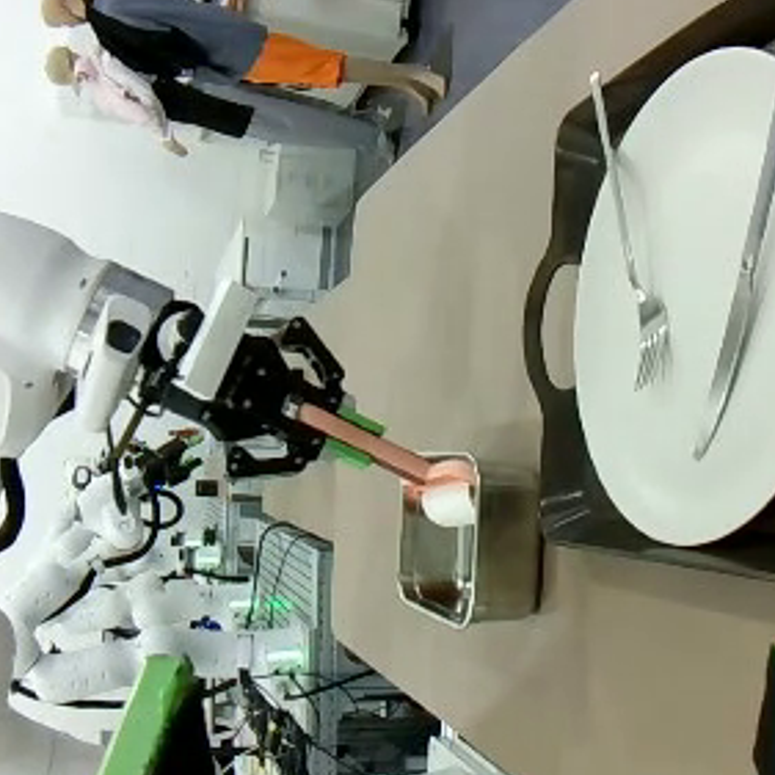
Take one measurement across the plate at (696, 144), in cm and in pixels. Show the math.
True size: about 25.3 cm
Edge pixels: (689, 543), (738, 52)
Apparent size = sqrt((738 - 689)^2 + (543 - 52)^2) = 493 px
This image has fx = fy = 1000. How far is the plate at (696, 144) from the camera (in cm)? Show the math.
Depth = focal length * true size / apparent size = 1000 * 25.3 / 493 = 51.3 cm
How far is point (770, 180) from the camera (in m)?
0.447
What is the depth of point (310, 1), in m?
4.349
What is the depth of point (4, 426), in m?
0.654
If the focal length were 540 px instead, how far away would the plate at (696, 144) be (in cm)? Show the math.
Depth = focal length * true size / apparent size = 540 * 25.3 / 493 = 27.7 cm
